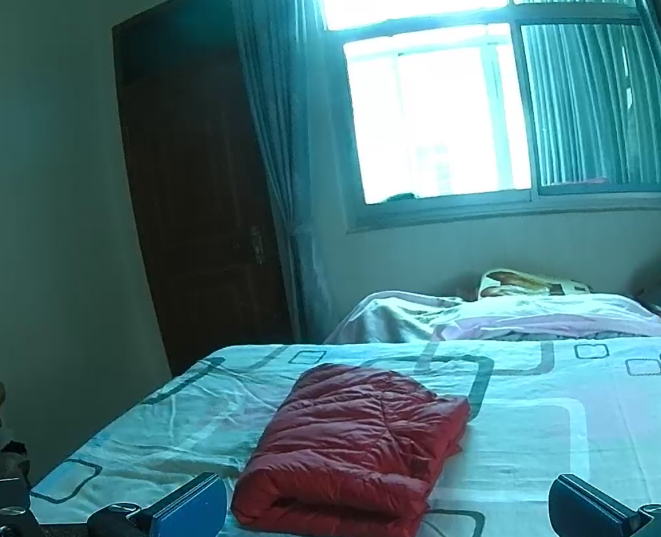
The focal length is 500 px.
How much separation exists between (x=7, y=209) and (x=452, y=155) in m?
2.027

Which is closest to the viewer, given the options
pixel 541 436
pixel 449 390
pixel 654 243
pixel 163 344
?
pixel 541 436

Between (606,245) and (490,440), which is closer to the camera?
(490,440)

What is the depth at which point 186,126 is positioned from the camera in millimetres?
2379

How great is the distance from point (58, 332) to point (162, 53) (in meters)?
1.491

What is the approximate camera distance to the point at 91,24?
232.4cm

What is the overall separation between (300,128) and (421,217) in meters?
0.671

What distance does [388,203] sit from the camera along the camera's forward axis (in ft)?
7.434

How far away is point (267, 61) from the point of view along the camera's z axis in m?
2.091

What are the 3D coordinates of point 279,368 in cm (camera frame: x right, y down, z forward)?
(-10.3, 19.7, 97.7)

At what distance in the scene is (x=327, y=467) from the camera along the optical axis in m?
0.502

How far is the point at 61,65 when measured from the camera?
2.133 metres

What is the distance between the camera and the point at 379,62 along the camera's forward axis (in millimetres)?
2251

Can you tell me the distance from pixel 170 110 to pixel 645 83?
2306 mm

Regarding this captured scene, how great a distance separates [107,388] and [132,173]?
1135mm

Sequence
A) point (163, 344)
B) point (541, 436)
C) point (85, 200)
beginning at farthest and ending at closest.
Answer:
1. point (163, 344)
2. point (85, 200)
3. point (541, 436)

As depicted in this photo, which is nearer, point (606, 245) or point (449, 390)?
point (449, 390)

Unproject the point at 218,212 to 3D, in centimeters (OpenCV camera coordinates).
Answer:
(-55.2, -28.7, 240.6)

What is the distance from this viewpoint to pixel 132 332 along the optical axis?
250.5cm

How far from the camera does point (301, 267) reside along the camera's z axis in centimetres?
223.6

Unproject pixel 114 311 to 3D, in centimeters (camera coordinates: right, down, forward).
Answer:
(-112.4, 18.1, 239.7)

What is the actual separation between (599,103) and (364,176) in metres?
1.180

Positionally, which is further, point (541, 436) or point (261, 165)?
point (261, 165)
